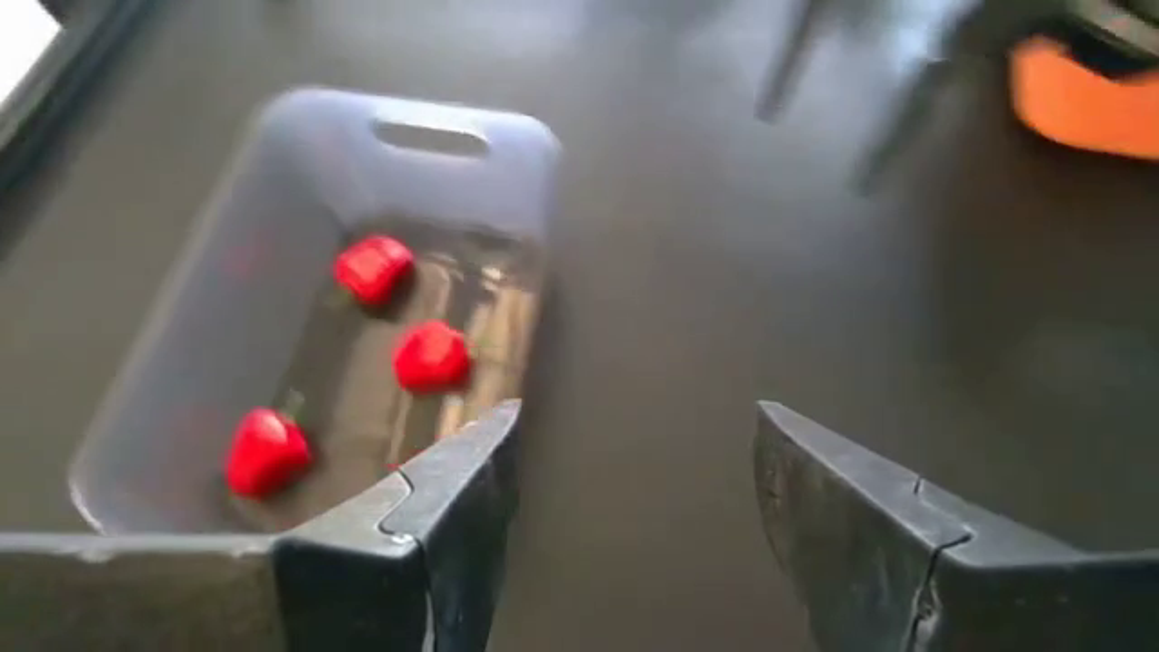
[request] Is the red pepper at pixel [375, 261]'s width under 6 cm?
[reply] Yes
